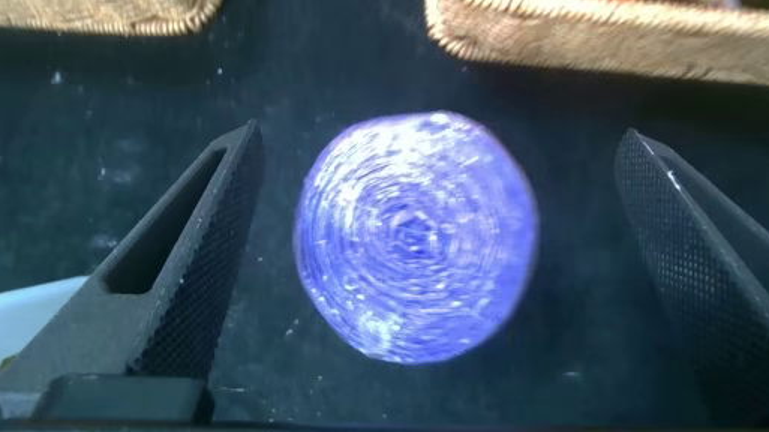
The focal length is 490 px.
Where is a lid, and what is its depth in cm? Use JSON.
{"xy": [414, 236], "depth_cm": 12.0}
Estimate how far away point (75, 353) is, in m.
0.07
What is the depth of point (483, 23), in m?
0.20
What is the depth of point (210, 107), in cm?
24.4
